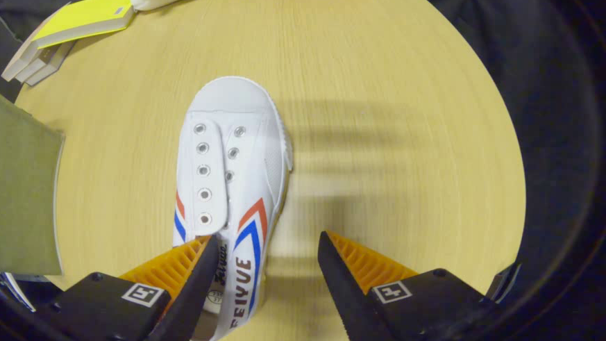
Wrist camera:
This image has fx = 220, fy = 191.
Is the pale wooden table @ column 372, row 100 or is the white sneaker @ column 228, row 184 the farther one from the camera?

the pale wooden table

If you stretched a string from the white sneaker @ column 228, row 184 straight to the pale wooden table @ column 372, row 100, how long would it be, in inches? A rough figure will do.

6 inches

Pick the nearer of point column 130, row 103 and point column 313, row 232.

point column 313, row 232

